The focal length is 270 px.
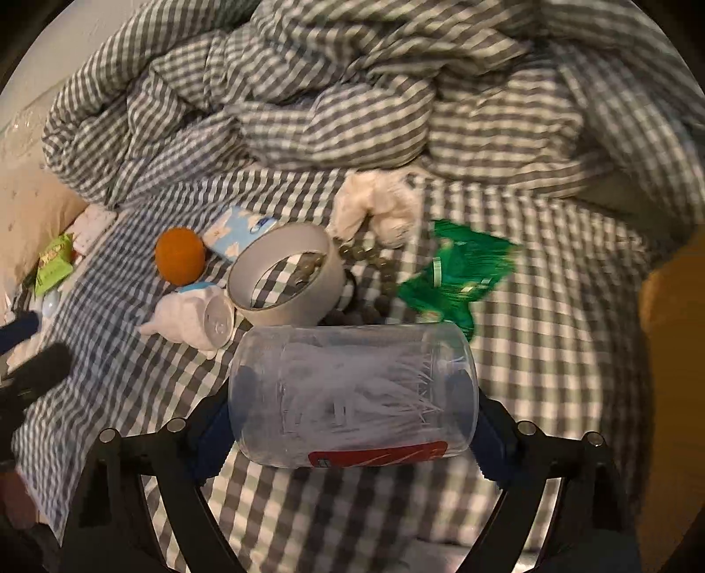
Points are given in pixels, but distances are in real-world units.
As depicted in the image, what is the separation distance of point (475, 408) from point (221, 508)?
0.514 feet

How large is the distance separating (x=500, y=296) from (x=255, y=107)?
0.35 m

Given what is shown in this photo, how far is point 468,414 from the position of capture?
3.18 inches

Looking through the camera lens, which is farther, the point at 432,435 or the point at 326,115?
the point at 326,115

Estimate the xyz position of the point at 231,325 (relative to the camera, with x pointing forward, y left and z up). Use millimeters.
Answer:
(186, 90, -22)

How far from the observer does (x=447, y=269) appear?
16.8 centimetres

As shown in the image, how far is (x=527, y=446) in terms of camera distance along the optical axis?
0.197 feet

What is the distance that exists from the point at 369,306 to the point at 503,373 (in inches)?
4.03

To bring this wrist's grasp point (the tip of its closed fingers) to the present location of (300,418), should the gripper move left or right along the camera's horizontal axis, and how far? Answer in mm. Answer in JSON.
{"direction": "left", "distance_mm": 18}

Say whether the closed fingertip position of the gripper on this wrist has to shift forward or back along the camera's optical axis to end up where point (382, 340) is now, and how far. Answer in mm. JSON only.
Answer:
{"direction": "back", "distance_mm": 34}

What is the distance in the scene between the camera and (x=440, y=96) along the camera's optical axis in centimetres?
22.5

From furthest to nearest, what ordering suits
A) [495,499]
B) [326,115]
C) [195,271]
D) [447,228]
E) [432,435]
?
[326,115]
[195,271]
[447,228]
[495,499]
[432,435]

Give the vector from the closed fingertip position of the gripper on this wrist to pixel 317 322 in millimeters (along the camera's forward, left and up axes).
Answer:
(50, 24, 18)

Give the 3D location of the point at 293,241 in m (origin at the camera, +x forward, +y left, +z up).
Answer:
(0.216, 0.048, 0.044)

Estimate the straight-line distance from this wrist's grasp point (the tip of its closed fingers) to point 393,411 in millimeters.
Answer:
49

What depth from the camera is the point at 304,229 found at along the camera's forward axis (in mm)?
203

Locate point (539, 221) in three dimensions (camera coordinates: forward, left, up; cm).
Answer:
(21.0, -18.0, 7.1)

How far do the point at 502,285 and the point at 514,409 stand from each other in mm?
93

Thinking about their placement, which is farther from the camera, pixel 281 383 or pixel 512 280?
pixel 512 280

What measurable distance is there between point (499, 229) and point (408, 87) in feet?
0.56

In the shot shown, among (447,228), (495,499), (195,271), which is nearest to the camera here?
(495,499)

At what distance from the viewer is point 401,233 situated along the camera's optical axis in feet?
0.62

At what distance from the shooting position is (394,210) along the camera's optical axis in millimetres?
181

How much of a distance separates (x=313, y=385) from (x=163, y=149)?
455 mm

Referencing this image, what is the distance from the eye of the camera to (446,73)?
7.95 inches

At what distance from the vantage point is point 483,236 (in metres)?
0.17
